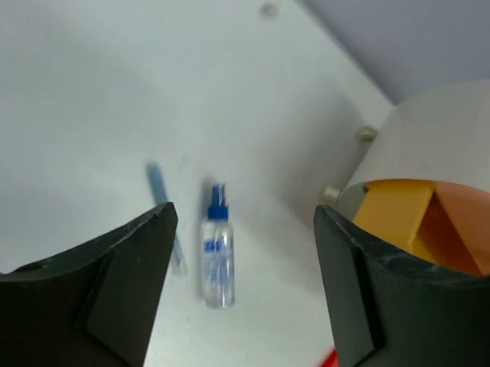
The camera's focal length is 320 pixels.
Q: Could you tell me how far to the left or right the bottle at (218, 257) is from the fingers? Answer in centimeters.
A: Around 3.6 centimeters to the left.
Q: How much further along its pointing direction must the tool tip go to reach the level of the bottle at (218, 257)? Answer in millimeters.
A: 70 millimeters more.
